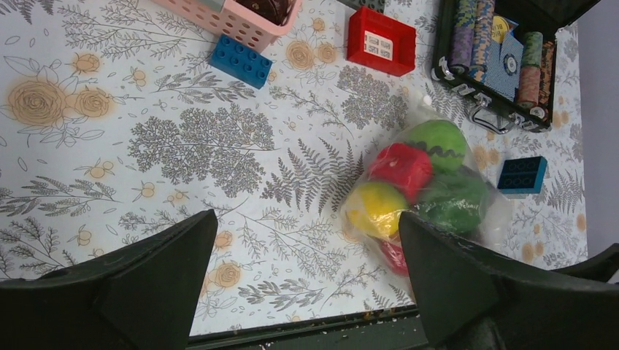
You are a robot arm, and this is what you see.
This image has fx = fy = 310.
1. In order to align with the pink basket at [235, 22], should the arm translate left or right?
left
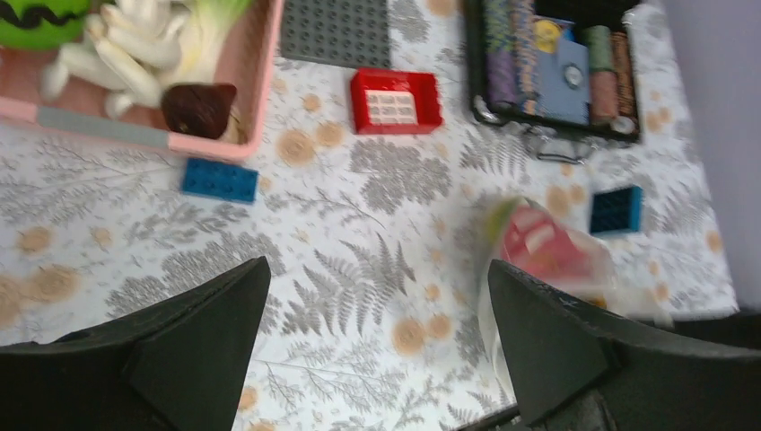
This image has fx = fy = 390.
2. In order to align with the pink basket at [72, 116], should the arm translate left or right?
left
